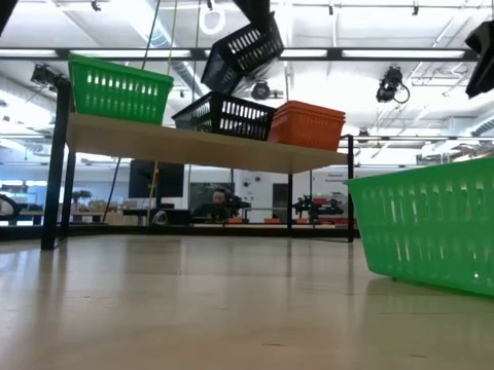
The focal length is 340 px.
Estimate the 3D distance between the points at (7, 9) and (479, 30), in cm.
55.2
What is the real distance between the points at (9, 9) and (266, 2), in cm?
31.2
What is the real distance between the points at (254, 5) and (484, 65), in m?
0.296
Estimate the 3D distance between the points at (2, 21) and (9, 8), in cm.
1.7
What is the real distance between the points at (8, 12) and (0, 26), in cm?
1.9
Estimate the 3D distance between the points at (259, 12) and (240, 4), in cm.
3.2
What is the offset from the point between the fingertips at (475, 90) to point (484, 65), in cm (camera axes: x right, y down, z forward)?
1.4, -2.9, 1.0
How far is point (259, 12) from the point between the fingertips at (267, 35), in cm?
3.5
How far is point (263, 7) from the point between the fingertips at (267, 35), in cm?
3.9
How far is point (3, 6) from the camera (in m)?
0.396
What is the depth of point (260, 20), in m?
0.468
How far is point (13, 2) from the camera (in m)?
0.405
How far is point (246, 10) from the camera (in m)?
0.471
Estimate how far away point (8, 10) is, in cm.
40.4
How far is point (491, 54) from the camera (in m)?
0.338
